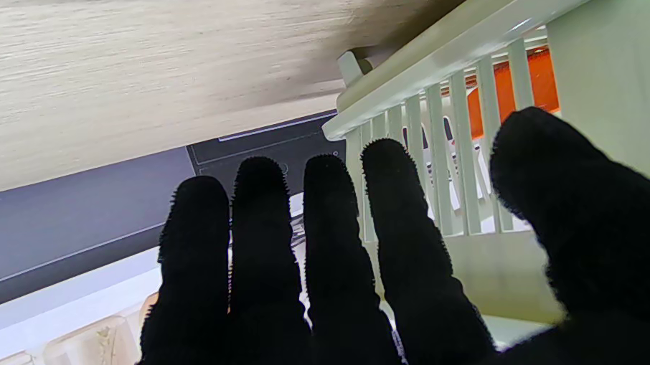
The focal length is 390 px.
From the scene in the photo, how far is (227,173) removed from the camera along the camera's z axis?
20.81 inches

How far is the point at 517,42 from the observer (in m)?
0.18

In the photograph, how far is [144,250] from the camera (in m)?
0.48

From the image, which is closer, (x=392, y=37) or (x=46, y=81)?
(x=46, y=81)

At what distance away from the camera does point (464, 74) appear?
0.21 m

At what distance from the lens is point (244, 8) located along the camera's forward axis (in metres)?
0.21

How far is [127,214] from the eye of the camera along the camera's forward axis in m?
0.47

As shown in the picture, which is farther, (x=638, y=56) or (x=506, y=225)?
(x=506, y=225)

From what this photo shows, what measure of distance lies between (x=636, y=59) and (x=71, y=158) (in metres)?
0.42

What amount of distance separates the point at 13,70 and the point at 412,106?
21.6 centimetres

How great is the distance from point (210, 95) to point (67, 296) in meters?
0.30

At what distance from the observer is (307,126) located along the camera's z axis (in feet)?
1.98

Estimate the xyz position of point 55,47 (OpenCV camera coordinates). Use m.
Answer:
(-0.129, -0.065, 0.186)

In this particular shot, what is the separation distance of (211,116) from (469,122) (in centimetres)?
26.0

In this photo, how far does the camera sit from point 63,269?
0.45 meters

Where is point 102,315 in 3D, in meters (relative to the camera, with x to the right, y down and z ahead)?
(-0.248, 0.149, 0.448)

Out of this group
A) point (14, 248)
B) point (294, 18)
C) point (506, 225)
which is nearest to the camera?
point (506, 225)

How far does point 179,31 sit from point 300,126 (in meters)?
0.39

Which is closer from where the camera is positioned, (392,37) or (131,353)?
(392,37)

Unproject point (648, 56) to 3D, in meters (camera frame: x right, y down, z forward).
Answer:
(0.124, -0.049, 0.145)

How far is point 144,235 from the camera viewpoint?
0.48 meters

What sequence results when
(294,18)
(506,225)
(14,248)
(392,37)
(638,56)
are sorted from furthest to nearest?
1. (14,248)
2. (392,37)
3. (294,18)
4. (506,225)
5. (638,56)

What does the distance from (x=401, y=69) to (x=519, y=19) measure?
0.08 meters
